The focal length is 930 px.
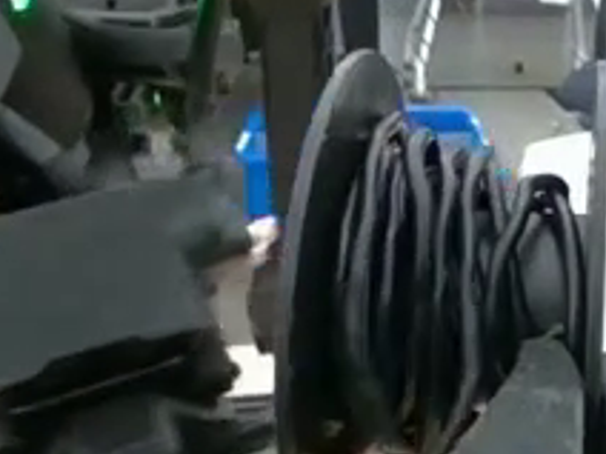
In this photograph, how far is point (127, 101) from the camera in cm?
27.3

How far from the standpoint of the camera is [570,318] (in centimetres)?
11.7

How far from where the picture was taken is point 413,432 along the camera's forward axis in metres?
0.131

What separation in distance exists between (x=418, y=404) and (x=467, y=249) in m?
0.023

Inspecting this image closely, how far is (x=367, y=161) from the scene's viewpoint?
13.5cm

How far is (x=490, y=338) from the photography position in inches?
4.91

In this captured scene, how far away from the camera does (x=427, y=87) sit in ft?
14.973

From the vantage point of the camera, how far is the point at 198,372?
0.232 m

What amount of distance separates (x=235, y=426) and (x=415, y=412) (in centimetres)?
11.2

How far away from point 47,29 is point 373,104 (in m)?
0.120

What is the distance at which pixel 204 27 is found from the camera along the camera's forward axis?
0.924ft

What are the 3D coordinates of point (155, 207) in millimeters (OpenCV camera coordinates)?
(-32, -5, 224)

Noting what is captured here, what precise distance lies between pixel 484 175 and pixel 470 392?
0.031 meters

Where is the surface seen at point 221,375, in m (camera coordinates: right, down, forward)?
(-0.019, 0.037, 0.238)

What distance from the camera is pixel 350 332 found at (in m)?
0.128

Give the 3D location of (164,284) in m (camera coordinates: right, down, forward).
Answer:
(-0.030, 0.013, 0.219)

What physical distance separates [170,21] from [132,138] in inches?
1.47
